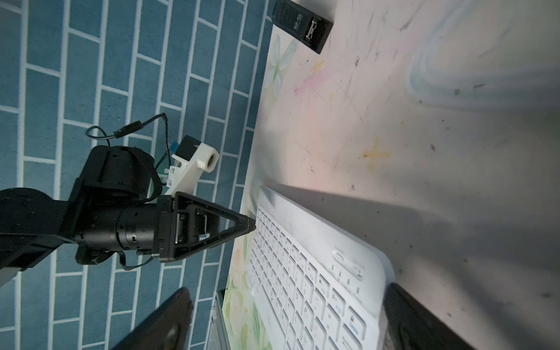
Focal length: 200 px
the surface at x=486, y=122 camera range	0.10 metres.
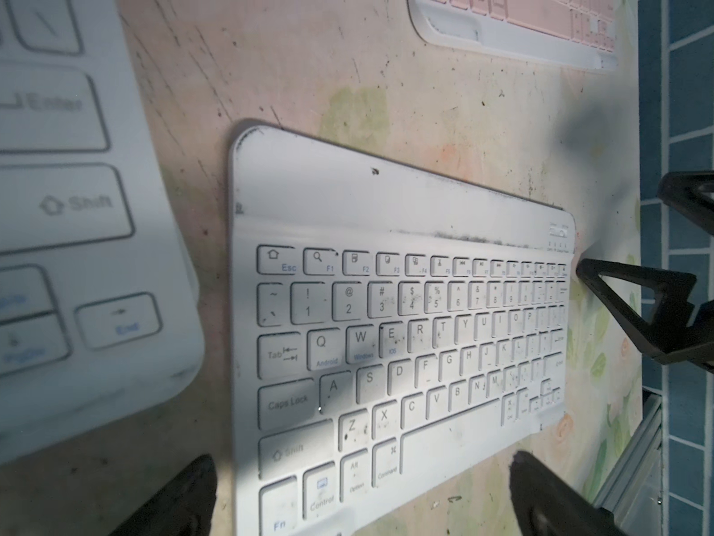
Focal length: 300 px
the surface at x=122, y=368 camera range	0.07 metres.
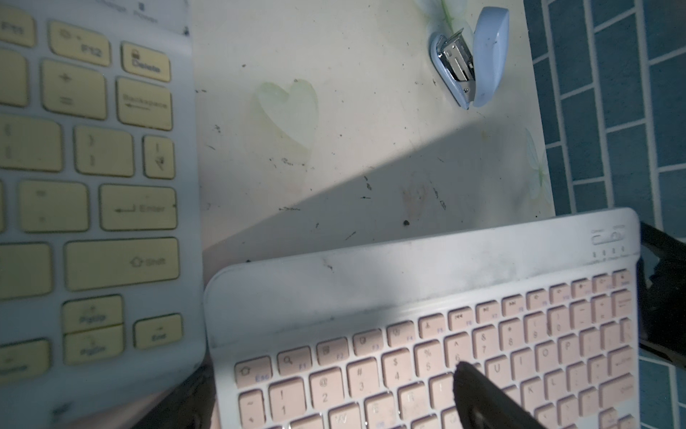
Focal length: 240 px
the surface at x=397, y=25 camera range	0.17 metres.
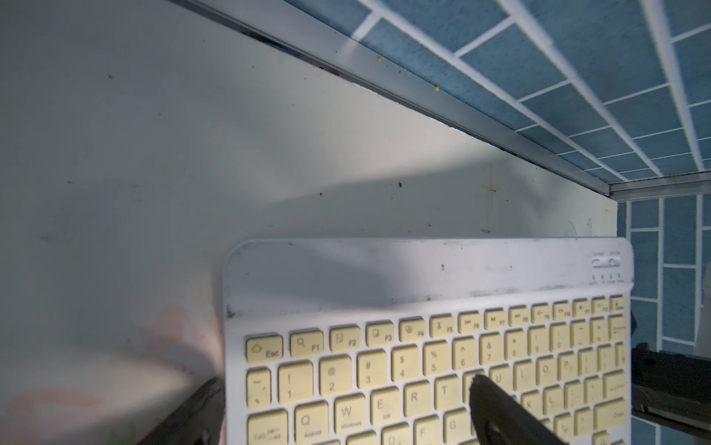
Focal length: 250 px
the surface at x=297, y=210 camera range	0.11 metres.
